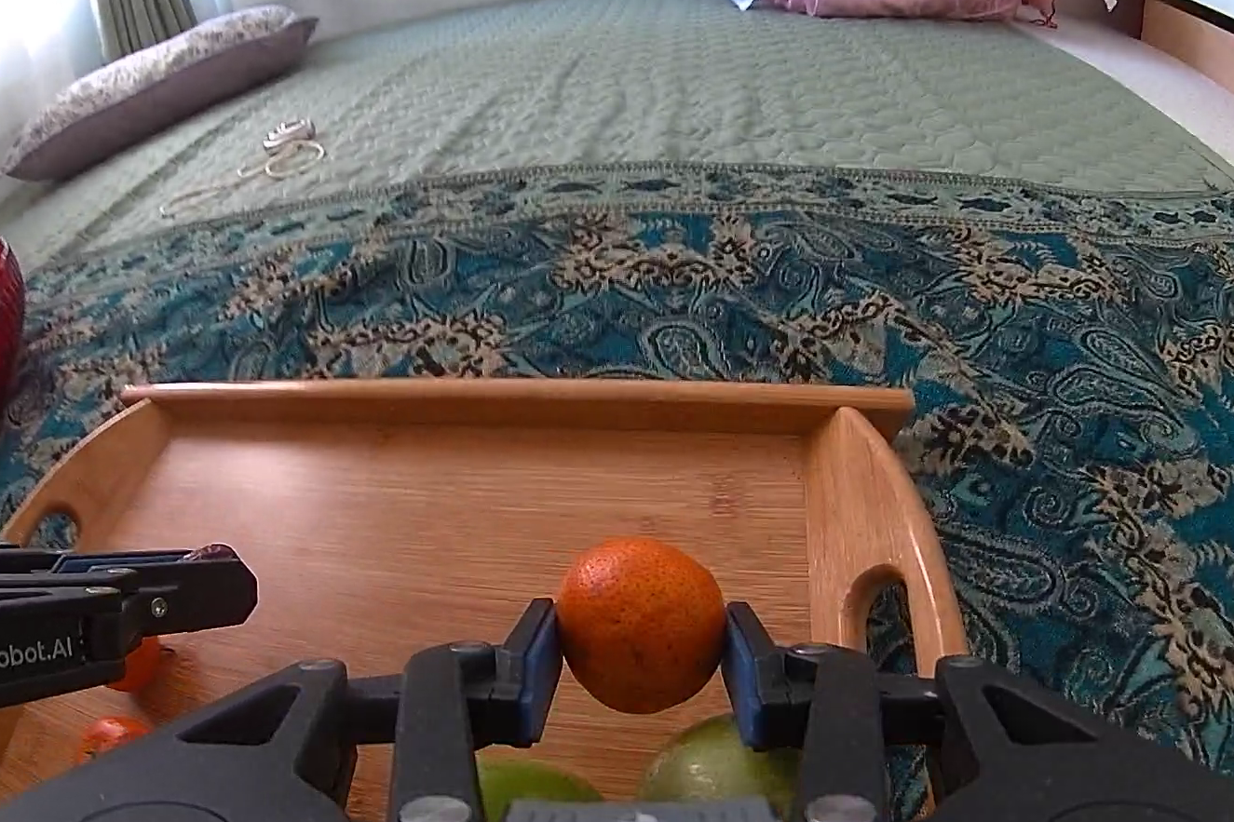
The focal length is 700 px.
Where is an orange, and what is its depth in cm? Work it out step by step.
Location: (641, 616)
Edges: (640, 538), (640, 712)
Size in pixels = 712 − 538 = 174 px
True size ≈ 3.4 cm
Distance from the camera = focal length × true size / size in pixels = 700 × 3.4 / 174 = 13.7 cm
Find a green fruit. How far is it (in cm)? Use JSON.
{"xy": [708, 763], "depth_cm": 12.2}
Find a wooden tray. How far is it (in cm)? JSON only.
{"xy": [398, 515], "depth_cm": 24.7}
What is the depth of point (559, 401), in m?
0.265
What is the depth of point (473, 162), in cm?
51.8
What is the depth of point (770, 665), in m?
0.104
